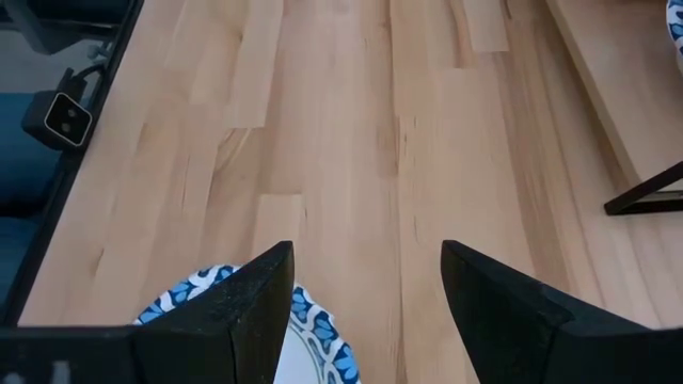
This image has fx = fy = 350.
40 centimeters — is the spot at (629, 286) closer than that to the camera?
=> Yes
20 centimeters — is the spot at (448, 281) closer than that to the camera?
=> Yes
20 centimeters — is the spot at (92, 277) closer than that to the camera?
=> No
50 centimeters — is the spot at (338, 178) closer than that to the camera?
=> Yes
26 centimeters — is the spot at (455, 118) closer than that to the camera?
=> No
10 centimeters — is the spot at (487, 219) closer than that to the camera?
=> No
